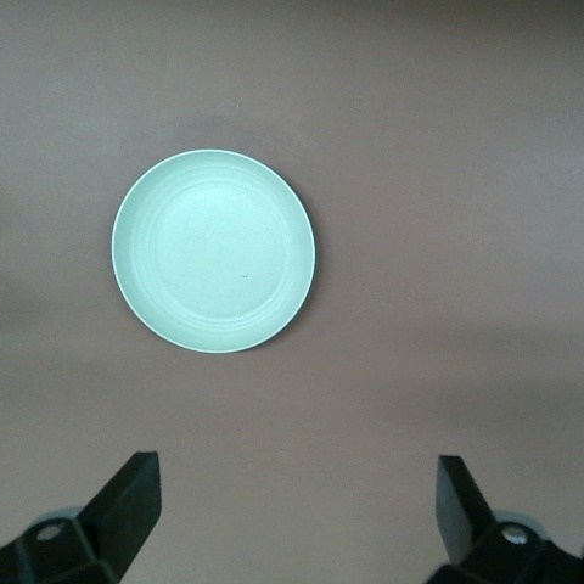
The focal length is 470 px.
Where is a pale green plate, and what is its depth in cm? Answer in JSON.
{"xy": [213, 242], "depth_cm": 54.0}
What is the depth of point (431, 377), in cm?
56.8
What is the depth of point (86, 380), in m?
0.57
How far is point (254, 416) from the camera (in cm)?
57.6
